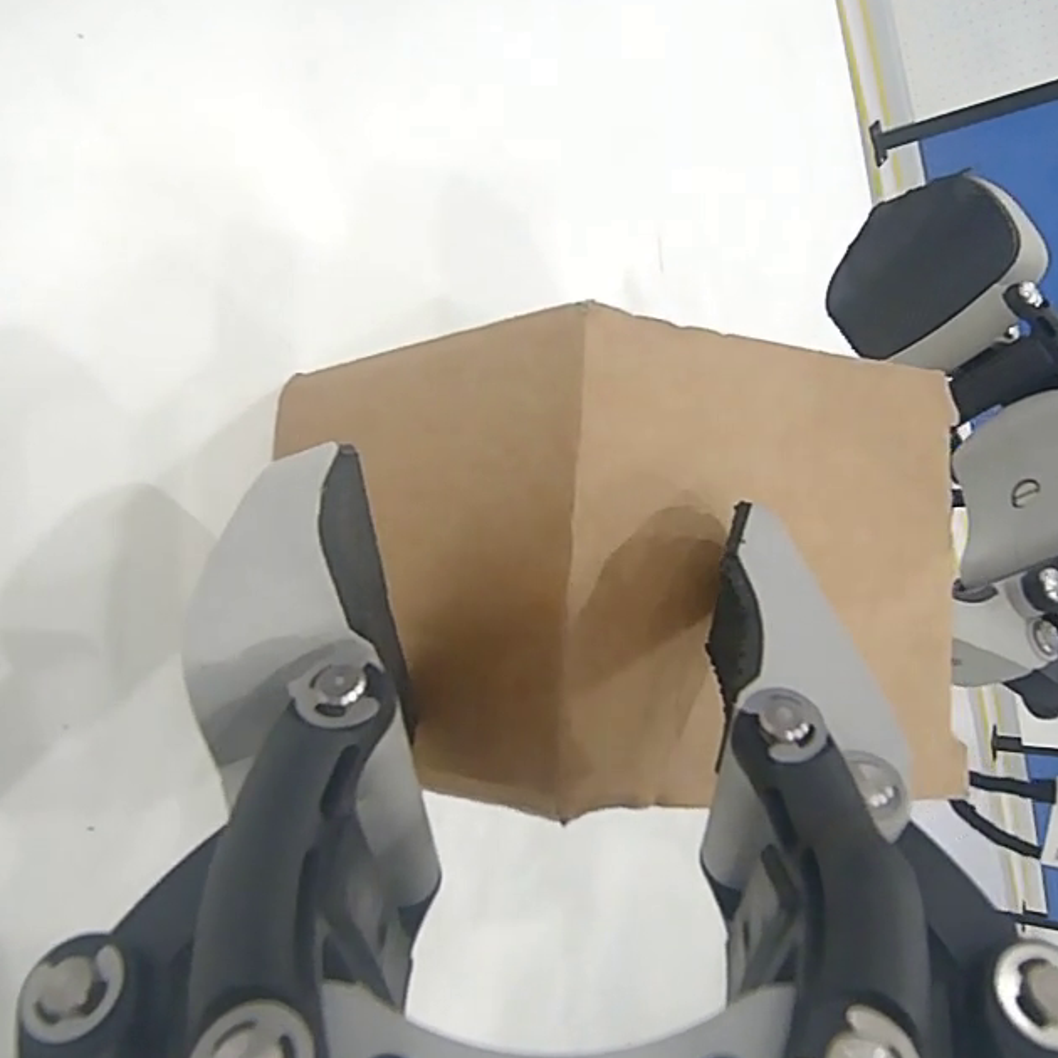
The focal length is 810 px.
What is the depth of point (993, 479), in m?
0.23
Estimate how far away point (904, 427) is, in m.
0.16
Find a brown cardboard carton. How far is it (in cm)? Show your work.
Position in the image: (563, 469)
Endpoints: (607, 308), (637, 803)
Size in the image = √((637 − 607)² + (803 − 308)²) = 496 px
True size ≈ 7.8 cm
Depth = focal length × true size / size in the image = 810 × 7.8 / 496 = 12.7 cm
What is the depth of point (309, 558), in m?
0.10
